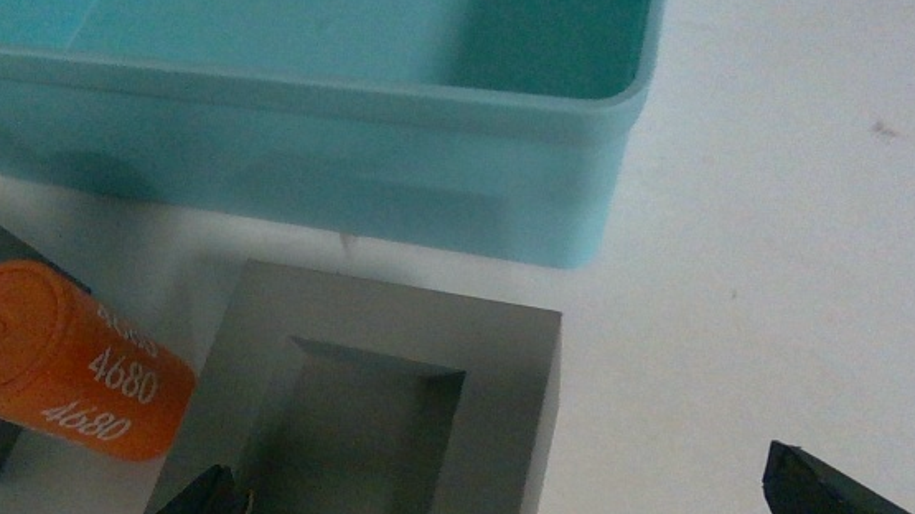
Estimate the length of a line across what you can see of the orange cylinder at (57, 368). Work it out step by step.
Physical size: about 4.5 cm
Edges: (35, 429), (86, 293)
Size in the image = sqrt((86 - 35)^2 + (429 - 293)^2) = 145 px
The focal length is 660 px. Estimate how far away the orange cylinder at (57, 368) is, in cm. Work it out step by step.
Distance from the camera = focal length * physical size / size in the image = 660 * 4.5 / 145 = 20.5 cm
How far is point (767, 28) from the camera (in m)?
0.29
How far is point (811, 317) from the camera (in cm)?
23.5
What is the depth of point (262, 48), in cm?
33.2
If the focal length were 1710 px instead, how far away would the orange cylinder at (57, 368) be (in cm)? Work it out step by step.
Distance from the camera = focal length * physical size / size in the image = 1710 * 4.5 / 145 = 53.1 cm
